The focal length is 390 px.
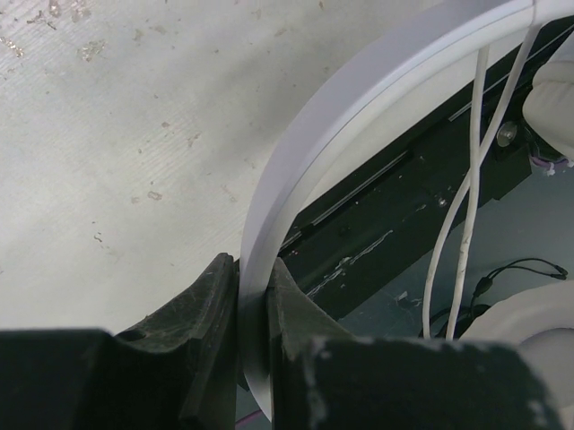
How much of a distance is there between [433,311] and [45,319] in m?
0.487

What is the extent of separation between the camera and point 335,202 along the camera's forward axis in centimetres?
42.2

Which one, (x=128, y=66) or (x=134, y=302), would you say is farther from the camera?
(x=134, y=302)

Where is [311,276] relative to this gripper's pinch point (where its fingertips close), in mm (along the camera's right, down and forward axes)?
(41, 51, 294)

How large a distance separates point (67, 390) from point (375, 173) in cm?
41.7

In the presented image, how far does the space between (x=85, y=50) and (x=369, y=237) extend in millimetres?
336

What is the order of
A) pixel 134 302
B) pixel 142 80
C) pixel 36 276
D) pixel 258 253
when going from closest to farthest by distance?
pixel 258 253, pixel 142 80, pixel 36 276, pixel 134 302

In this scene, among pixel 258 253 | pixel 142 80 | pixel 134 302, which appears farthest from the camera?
pixel 134 302

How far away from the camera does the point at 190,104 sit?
1.043ft

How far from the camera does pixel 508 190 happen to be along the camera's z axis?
0.514 metres

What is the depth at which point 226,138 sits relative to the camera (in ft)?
1.123

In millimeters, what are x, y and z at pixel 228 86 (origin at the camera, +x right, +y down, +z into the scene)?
(-50, -108, 324)

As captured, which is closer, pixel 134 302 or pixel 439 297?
pixel 134 302

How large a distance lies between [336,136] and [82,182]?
281 mm

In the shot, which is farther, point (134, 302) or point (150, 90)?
point (134, 302)

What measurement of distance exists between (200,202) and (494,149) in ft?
1.155

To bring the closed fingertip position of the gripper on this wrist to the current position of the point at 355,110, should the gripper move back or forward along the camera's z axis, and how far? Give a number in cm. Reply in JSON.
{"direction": "back", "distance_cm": 5.9}

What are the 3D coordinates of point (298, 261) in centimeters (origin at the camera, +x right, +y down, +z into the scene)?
(1.2, 5.1, 42.9)

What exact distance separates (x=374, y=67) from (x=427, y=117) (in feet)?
1.177

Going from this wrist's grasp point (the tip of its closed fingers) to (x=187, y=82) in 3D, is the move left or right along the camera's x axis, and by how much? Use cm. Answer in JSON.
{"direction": "left", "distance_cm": 6.7}

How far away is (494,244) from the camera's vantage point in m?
0.551

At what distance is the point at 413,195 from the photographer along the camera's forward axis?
0.455 meters

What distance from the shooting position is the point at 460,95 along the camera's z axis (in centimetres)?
42.6

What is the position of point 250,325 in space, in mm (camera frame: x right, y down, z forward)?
(-11, 32, 113)

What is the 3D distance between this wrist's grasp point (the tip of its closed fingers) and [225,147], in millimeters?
216

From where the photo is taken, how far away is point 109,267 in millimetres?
347

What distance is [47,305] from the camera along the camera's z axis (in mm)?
338
